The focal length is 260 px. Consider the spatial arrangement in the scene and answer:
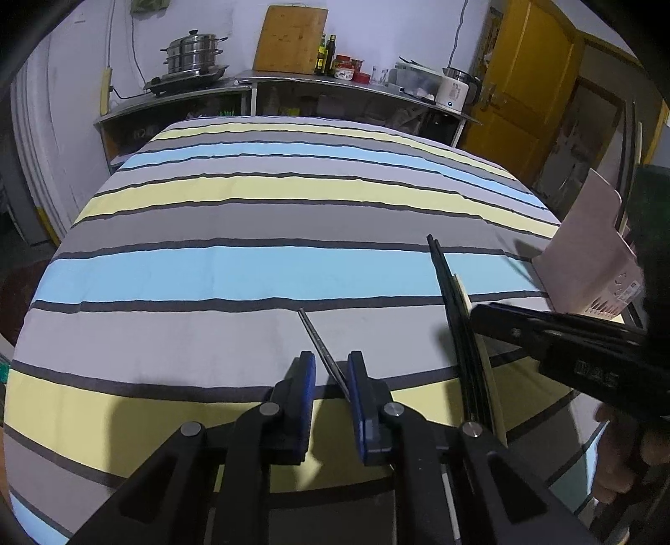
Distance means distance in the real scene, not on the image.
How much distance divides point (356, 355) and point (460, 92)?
1.353m

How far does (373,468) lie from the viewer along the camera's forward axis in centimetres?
9.9

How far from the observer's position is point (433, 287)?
175 millimetres

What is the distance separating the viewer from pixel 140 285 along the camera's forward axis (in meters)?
0.134

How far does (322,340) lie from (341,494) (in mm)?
81

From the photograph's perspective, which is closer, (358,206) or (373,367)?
(373,367)

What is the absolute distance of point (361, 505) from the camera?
0.087 meters

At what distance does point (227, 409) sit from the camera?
10.5 centimetres

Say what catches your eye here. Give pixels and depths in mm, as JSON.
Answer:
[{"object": "thin metal stick", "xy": [318, 340], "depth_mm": 136}, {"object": "table", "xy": [209, 268], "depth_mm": 152}]

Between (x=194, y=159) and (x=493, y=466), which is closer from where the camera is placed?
(x=493, y=466)

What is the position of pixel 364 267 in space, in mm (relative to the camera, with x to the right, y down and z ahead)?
(23, -17, 174)

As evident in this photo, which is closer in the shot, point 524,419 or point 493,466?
point 493,466

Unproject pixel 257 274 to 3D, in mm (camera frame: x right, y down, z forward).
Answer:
(-46, -12, 156)

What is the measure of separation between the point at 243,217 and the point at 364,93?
1415mm

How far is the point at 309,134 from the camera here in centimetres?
32.7

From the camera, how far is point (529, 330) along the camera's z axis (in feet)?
0.315

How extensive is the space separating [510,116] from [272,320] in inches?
69.53

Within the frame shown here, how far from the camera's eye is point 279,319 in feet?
0.459
